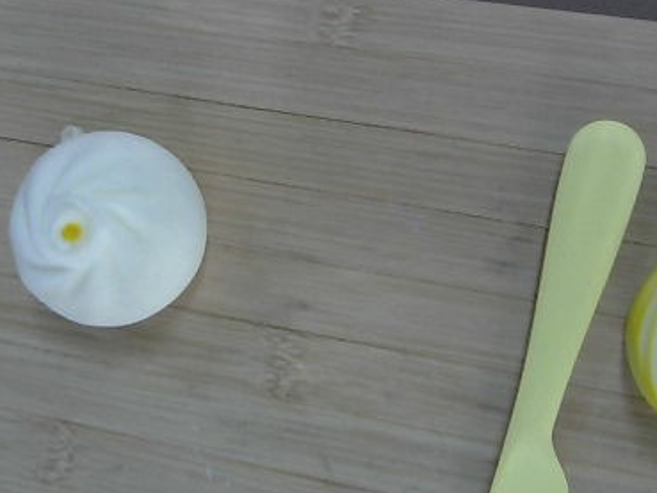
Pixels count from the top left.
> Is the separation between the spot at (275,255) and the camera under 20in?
Yes.
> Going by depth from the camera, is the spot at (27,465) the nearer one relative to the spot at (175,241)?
No.
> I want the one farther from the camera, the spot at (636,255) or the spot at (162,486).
spot at (162,486)
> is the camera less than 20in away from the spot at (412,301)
Yes.
